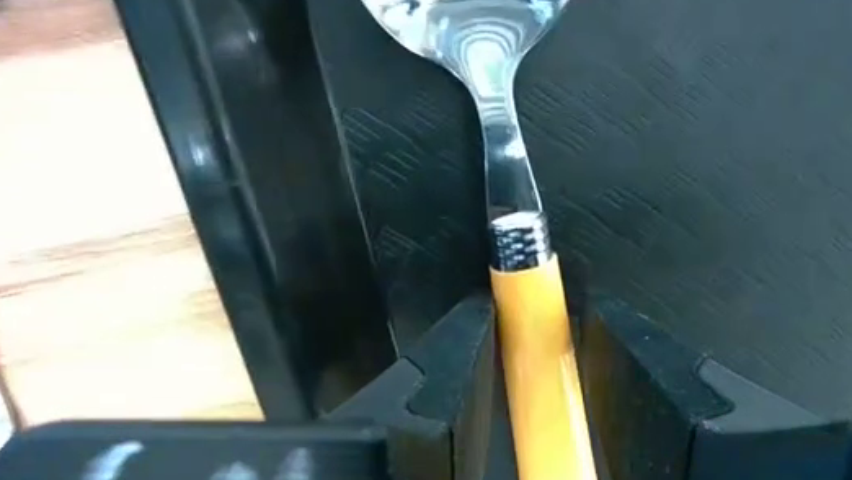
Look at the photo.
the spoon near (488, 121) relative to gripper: Left: 11 millimeters, up: 40 millimeters, forward: 1 millimeter
